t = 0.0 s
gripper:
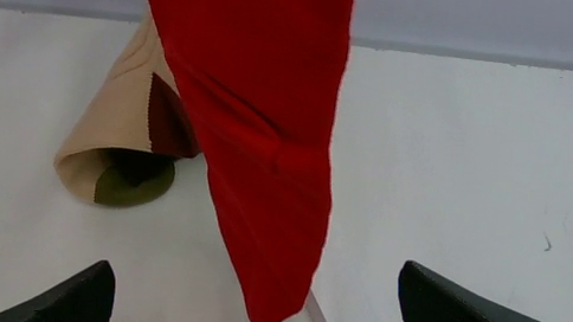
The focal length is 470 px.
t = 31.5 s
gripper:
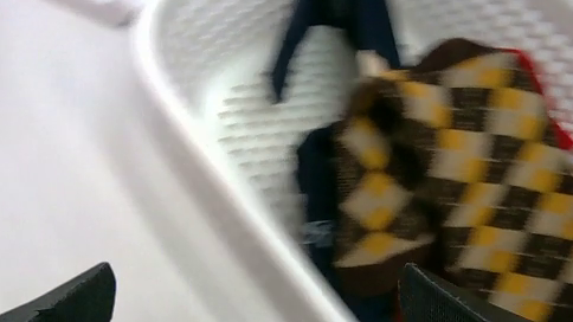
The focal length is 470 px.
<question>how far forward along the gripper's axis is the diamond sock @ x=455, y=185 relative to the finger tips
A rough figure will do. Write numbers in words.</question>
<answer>three inches</answer>
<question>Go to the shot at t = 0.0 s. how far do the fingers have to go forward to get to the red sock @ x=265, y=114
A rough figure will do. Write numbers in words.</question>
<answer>one inch</answer>
